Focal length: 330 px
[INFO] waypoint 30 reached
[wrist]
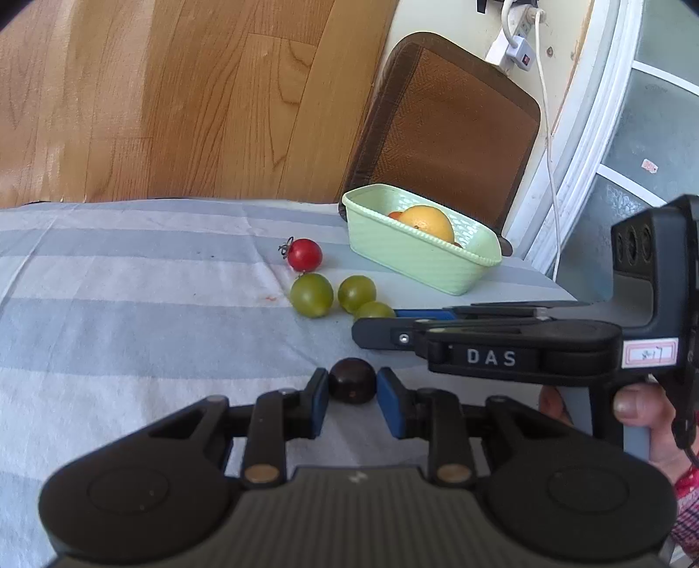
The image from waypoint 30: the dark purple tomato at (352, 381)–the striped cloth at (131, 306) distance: 143 millimetres
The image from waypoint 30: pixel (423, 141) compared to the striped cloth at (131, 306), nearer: The striped cloth at (131, 306)
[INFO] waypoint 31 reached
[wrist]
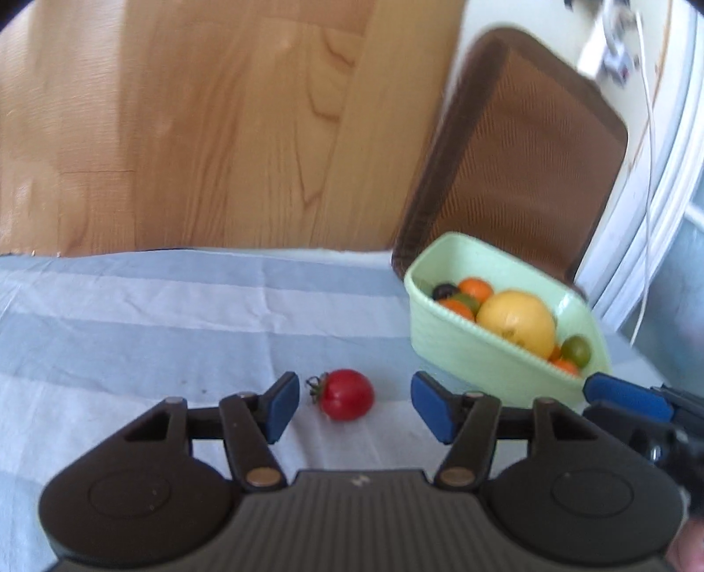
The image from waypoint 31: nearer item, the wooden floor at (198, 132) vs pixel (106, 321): Pixel (106, 321)
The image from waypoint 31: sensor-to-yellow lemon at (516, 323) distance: 200 millimetres
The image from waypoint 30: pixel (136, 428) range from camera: 109 millimetres
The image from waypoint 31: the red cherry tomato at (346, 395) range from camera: 158 millimetres
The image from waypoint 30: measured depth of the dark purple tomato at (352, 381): 145 millimetres
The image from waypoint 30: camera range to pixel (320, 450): 135 millimetres
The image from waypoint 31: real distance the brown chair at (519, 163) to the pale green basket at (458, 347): 251 millimetres
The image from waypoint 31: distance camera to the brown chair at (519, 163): 319 millimetres
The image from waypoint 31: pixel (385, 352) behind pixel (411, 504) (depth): 176 millimetres
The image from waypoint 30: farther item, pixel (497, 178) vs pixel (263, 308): Pixel (497, 178)
